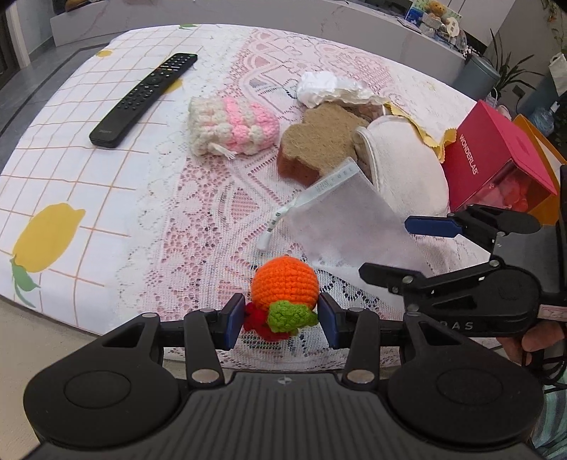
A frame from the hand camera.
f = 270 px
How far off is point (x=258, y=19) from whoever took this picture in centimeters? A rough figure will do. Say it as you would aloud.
One hundred sixteen centimetres

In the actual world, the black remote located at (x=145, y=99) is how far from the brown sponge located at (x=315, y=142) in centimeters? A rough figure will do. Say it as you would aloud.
Twenty-one centimetres

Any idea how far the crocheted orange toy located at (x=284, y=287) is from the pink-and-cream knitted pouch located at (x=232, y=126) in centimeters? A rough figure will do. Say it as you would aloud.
Sixteen centimetres

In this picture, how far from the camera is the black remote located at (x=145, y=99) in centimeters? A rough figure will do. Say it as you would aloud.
Twenty-six centimetres

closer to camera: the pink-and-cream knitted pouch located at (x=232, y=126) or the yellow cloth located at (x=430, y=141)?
The pink-and-cream knitted pouch

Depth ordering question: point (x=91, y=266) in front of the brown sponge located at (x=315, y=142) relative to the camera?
Yes

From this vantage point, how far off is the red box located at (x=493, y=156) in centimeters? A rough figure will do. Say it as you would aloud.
Twenty-one centimetres

